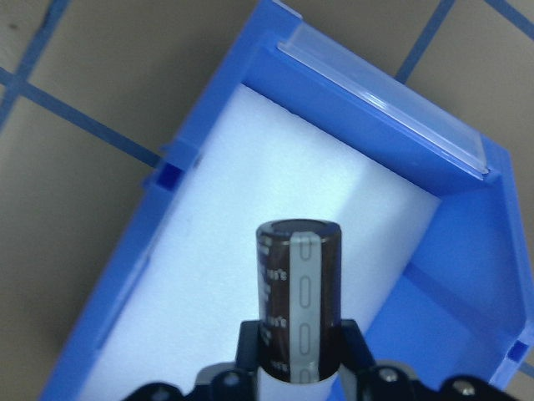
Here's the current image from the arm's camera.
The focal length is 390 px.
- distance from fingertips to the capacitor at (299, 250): 2.2 in
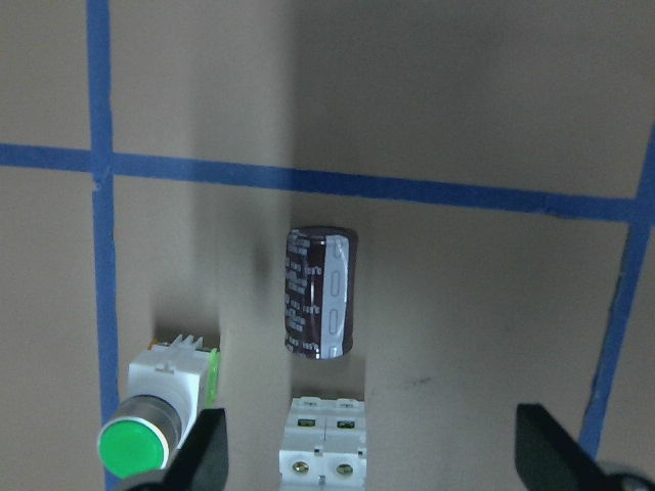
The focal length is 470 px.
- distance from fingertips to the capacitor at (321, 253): 2.5 in
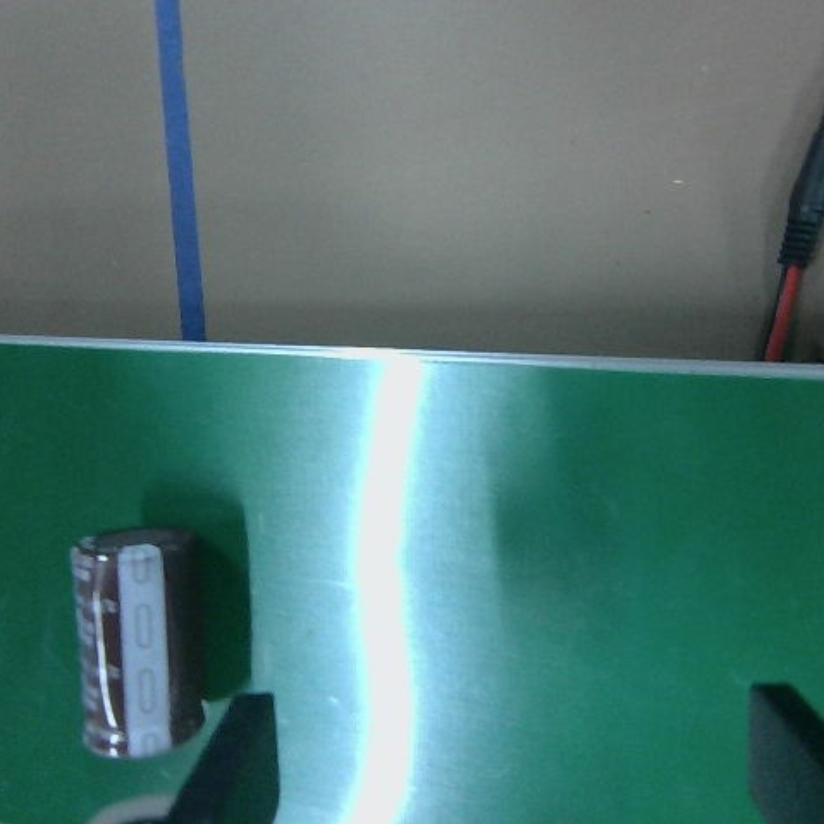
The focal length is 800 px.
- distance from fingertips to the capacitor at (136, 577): 3.9 in
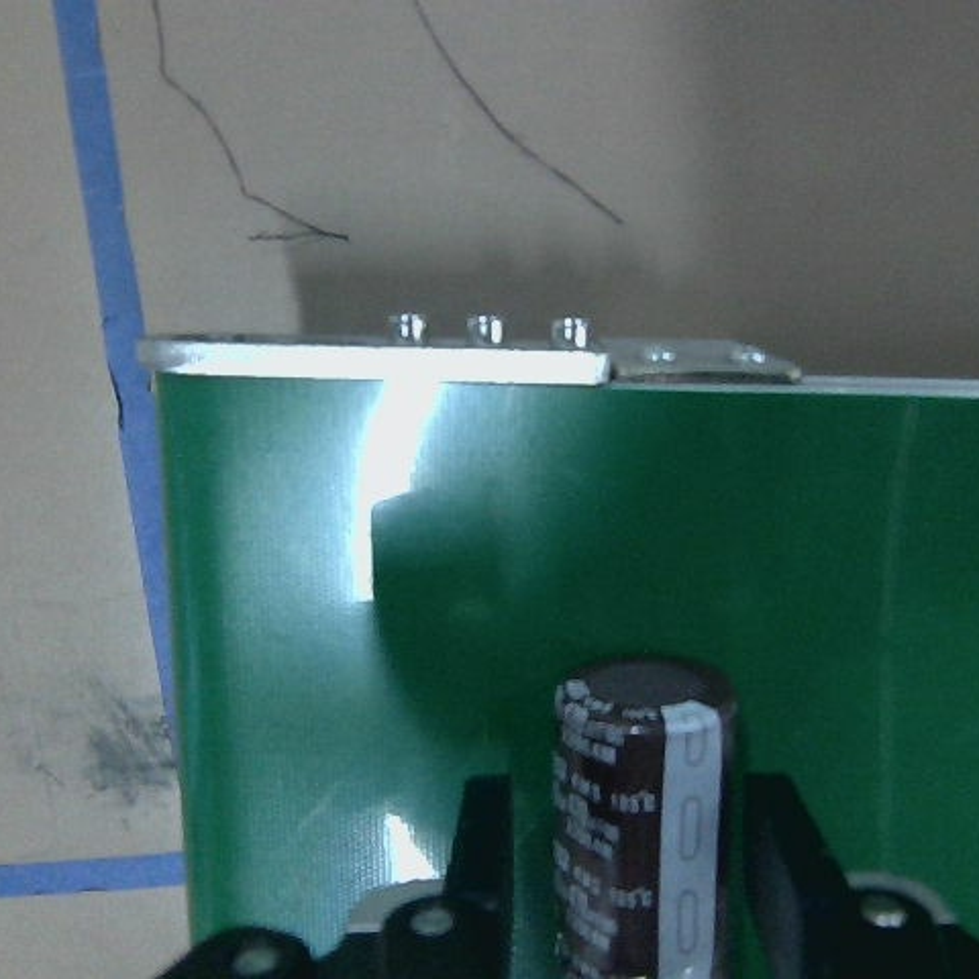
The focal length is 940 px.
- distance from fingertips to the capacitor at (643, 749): 0.9 in
